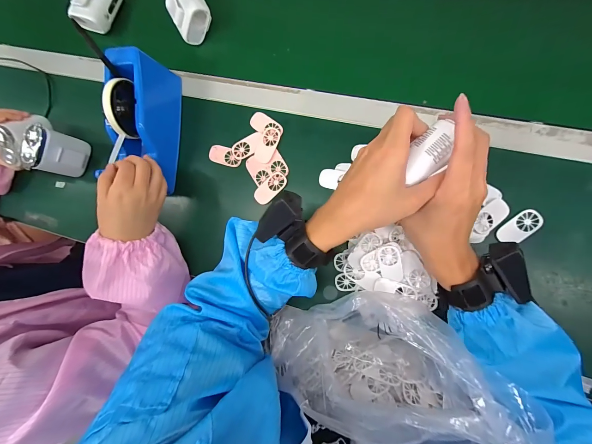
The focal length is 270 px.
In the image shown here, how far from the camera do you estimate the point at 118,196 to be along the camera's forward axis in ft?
1.126

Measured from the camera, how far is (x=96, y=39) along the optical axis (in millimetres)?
490

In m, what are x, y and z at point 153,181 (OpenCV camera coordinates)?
(-0.199, -0.056, 0.378)

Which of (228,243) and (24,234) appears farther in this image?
(24,234)

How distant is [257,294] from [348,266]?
0.140 m

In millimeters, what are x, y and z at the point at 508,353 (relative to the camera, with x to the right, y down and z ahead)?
(222, 137, 283)

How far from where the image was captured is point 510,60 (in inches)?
19.05

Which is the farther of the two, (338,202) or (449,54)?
(449,54)

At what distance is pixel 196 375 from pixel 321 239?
0.185 meters

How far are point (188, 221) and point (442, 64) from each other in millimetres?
592

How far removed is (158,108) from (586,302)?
2.163 ft

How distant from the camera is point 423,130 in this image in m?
0.294

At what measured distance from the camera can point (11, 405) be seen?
30.4cm

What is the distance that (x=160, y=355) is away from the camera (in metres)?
0.285

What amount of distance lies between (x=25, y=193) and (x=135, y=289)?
39.7 cm

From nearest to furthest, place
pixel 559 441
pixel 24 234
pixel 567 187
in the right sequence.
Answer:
pixel 559 441, pixel 567 187, pixel 24 234

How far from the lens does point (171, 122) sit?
0.446m

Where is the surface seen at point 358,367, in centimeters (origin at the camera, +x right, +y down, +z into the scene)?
(8.9, 20.9, 38.9)

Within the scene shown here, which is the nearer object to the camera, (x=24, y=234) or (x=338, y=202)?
(x=338, y=202)

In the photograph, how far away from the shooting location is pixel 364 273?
1.265 ft

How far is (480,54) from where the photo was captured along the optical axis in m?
0.511

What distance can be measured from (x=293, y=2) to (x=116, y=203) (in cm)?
53.3

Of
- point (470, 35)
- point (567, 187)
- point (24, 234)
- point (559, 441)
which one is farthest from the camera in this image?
point (24, 234)
